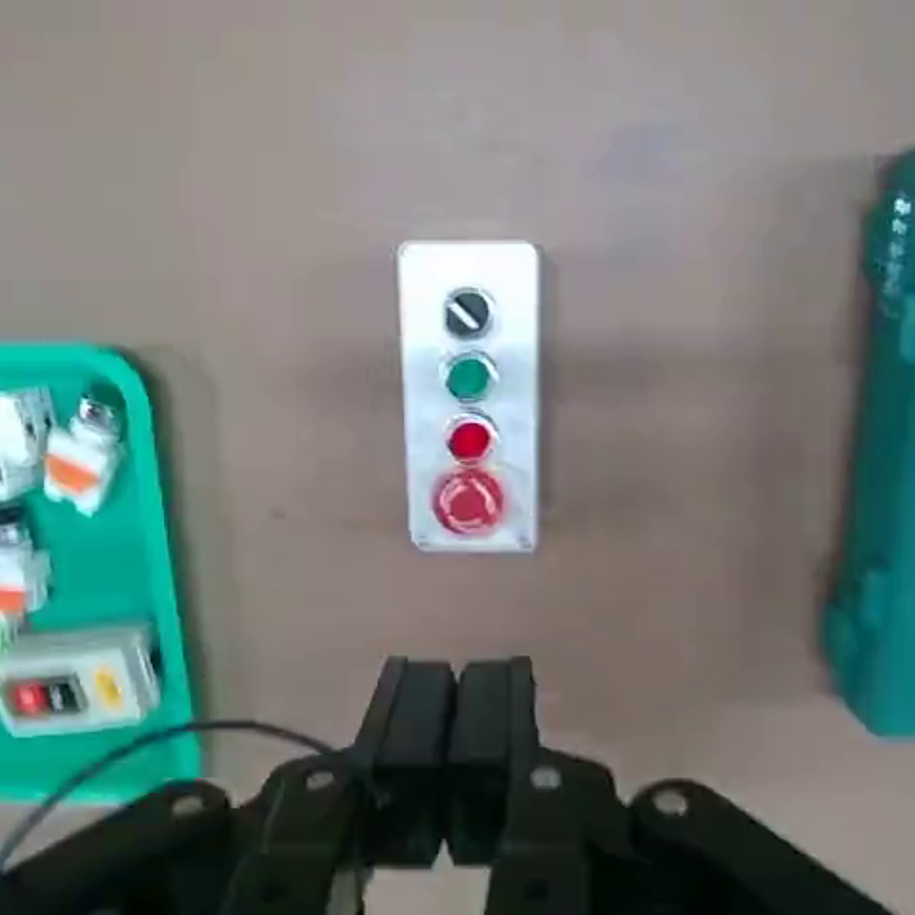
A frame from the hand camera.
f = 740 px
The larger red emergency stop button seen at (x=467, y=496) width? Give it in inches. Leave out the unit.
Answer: 1.5
